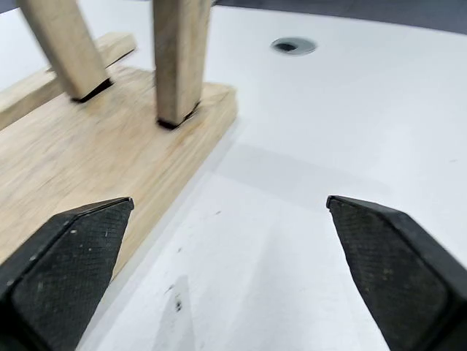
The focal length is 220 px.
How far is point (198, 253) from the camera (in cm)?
12.9
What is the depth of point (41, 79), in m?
0.225
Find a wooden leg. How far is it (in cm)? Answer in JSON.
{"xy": [55, 21], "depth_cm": 15.0}
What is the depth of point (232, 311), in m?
0.110
